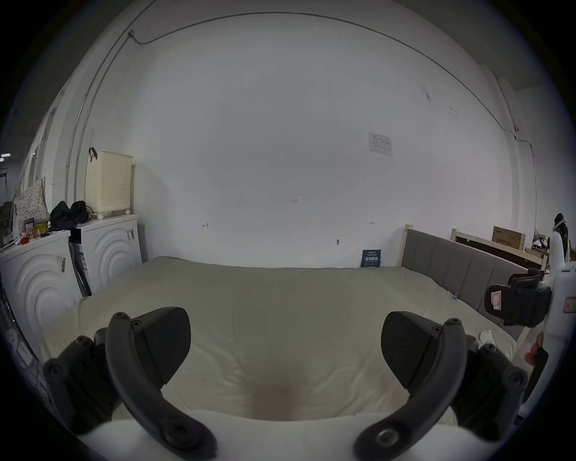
how far away is the surface at (301, 144) from the camera in this shot -> approximately 108.8 cm
Find the depth of the surface at (366, 127). -> approximately 107.3 cm
The surface at (413, 175) — depth? -> approximately 115.6 cm
